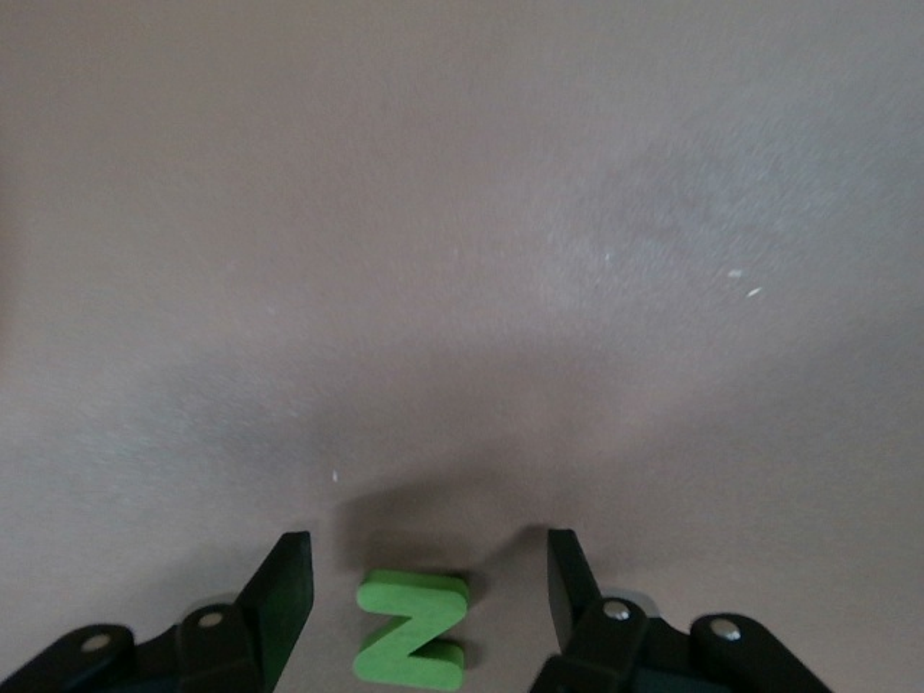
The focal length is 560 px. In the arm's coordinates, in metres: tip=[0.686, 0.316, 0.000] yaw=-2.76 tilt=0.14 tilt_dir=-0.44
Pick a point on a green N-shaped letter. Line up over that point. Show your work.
Green N-shaped letter: pixel (413, 646)
Spot straight below the gripper: (429, 549)
Offset right in the image ~ -0.004 m
Offset up in the image ~ -0.025 m
Image right, in the arm's axes = (cos(yaw), sin(yaw)) = (cos(-2.76), sin(-2.76)) = (-0.928, -0.372)
Image up, in the arm's axes = (-sin(yaw), cos(yaw)) = (0.372, -0.928)
Move = offset right * image right + offset up * image up = -0.004 * (-0.928, -0.372) + (-0.025) * (0.372, -0.928) = (-0.006, 0.025) m
New position = tip + move = (0.686, 0.316) + (-0.006, 0.025) = (0.680, 0.341) m
Distance to move = sqrt((-0.006)**2 + 0.025**2) = 0.026 m
Lined up to begin with (within 0.02 m)? 0.026 >= 0.02, so no
